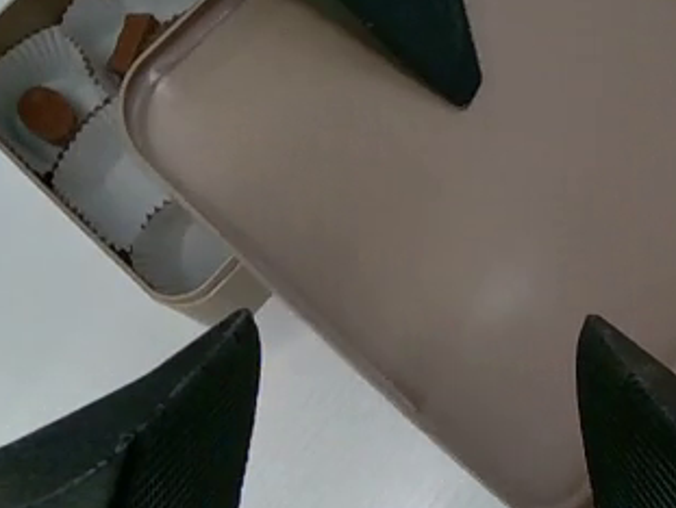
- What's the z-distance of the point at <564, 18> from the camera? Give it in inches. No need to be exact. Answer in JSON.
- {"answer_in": 11}
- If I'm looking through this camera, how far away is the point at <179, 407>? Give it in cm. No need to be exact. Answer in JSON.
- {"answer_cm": 11}
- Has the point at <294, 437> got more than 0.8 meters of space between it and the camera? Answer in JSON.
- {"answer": false}
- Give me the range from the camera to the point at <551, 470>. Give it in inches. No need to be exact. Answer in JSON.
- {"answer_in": 10}
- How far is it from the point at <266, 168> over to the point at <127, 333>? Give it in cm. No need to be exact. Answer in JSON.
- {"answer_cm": 21}
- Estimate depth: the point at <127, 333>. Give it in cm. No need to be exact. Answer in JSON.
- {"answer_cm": 43}
